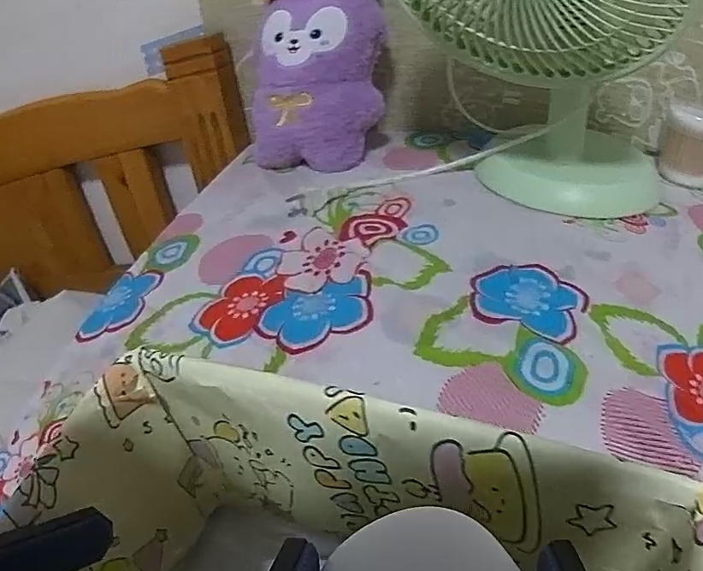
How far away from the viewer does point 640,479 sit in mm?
109

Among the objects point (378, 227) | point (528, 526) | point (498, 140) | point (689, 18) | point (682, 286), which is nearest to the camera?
point (528, 526)

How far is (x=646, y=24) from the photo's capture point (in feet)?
0.878

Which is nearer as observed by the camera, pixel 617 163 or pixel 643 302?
pixel 643 302

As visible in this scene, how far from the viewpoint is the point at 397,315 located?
0.318 metres

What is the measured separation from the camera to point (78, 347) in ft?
1.155

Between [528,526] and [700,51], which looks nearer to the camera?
[528,526]

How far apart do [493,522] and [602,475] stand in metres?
0.038

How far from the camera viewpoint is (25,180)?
705 mm

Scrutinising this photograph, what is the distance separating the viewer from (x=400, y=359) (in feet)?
0.945

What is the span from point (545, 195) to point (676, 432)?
0.235m

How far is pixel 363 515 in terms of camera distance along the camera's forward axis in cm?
16.3

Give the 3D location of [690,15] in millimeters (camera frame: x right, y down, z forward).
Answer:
(199, -190, 255)

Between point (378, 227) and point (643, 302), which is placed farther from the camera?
point (378, 227)

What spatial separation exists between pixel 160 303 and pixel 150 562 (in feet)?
0.746

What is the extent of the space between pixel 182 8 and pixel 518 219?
1.531 ft

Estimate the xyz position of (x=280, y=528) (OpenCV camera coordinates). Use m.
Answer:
(-0.031, 0.096, 0.195)

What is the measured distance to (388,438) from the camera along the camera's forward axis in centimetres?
13.8

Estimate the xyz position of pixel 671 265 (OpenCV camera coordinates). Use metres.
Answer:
(0.227, -0.026, 0.331)

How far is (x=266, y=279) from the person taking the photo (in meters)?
0.374

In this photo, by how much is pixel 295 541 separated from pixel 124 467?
9.2cm

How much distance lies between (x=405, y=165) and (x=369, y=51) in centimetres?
11.9

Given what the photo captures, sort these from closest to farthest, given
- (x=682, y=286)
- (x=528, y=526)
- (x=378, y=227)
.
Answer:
(x=528, y=526) < (x=682, y=286) < (x=378, y=227)
